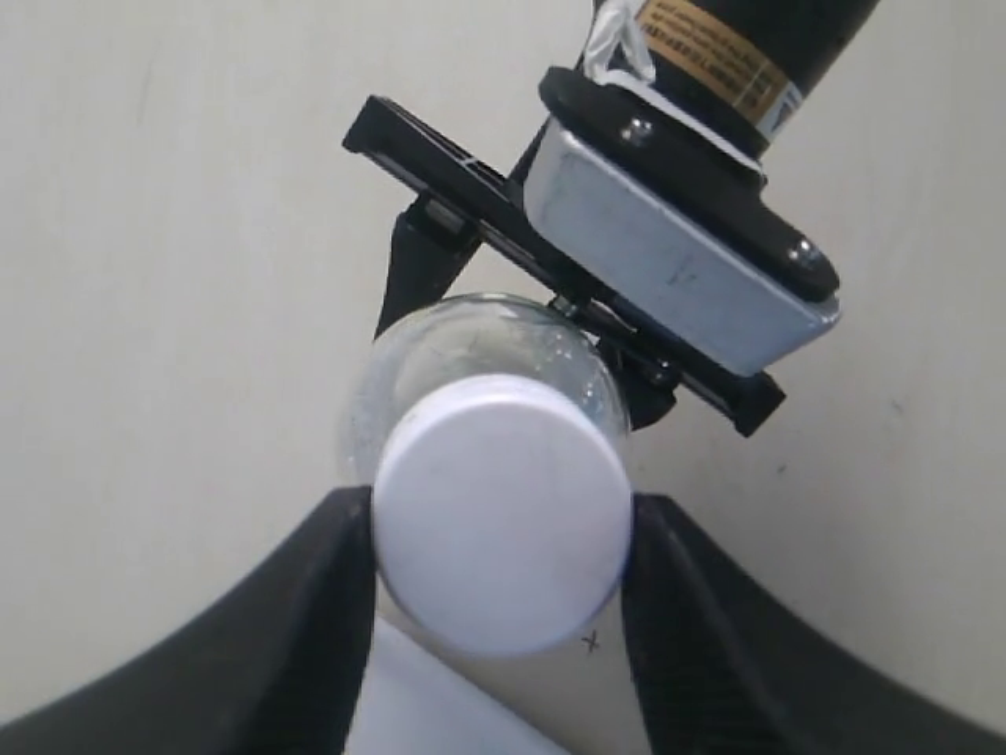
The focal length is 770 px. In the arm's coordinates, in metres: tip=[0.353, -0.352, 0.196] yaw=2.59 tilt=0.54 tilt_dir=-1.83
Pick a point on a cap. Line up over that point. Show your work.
Cap: at (503, 516)
Where the gripper would land: (588, 493)
Gap right in the picture ≈ 0.001 m
Gap up in the picture ≈ 0.006 m (as if seen from straight overhead; perspective puts the point's pixel below the landing spot)
Picture right, in the arm's axes = (cos(yaw), sin(yaw)) = (cos(2.59), sin(2.59)) = (-0.852, 0.524)
Picture up, in the arm's axes = (-sin(yaw), cos(yaw)) = (-0.524, -0.852)
Move = gap right * picture right + gap up * picture up = 0.001 * (-0.852, 0.524) + 0.006 * (-0.524, -0.852) = (-0.004, -0.005) m
Goal = tip + move = (0.353, -0.352) + (-0.004, -0.005) = (0.349, -0.357) m
Distance to move = sqrt((-0.004)^2 + (-0.005)^2) = 0.006 m
Already lined up (within 0.02 m)? 0.006 < 0.02, so yes
